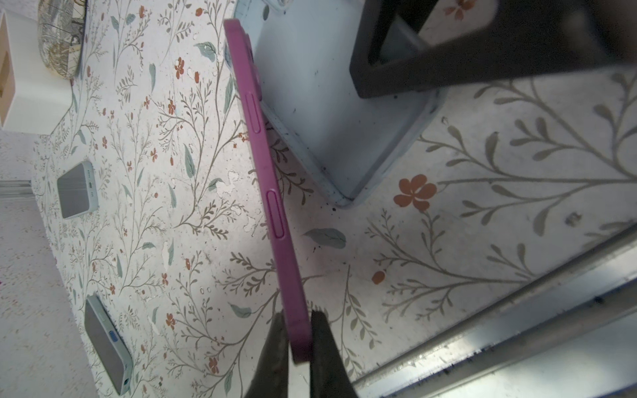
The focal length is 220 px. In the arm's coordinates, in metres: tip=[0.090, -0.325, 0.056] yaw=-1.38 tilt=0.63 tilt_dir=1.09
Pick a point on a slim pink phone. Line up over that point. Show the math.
Slim pink phone: pixel (302, 326)
Where the gripper would land: (344, 276)
Offset right in the picture ≈ 0.009 m (measured parallel to the ground, though from here the point appears left of the landing spot)
Offset up in the picture ≈ 0.011 m (measured parallel to the ground, though from here the point appears below the landing spot)
Picture right, in the arm's axes = (cos(yaw), sin(yaw)) = (cos(-1.38), sin(-1.38)) = (0.190, -0.982)
Picture up, in the arm's axes = (-sin(yaw), cos(yaw)) = (0.982, 0.190)
Move = offset right * picture right + offset up * picture up = 0.009 * (0.190, -0.982) + 0.011 * (0.982, 0.190) = (0.013, -0.007) m
Target = tip + move = (0.090, -0.325) + (0.013, -0.007) = (0.103, -0.332) m
Length of the move = sqrt(0.013^2 + (-0.007)^2) = 0.015 m
Lined up to begin with (within 0.02 m)? 0.015 < 0.02, so yes
